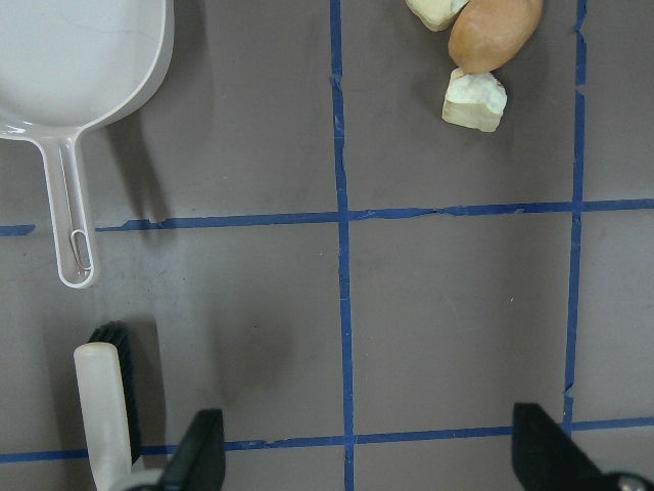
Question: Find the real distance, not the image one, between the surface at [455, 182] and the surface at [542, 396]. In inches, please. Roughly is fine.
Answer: Best guess: 10 inches.

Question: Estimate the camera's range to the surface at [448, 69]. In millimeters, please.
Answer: About 455 millimeters from the camera.

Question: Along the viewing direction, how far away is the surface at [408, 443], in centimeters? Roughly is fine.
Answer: The surface at [408, 443] sits about 51 centimeters away.

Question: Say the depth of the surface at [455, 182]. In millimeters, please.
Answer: Its depth is about 472 millimeters.

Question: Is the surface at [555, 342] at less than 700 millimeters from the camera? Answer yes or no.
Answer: Yes

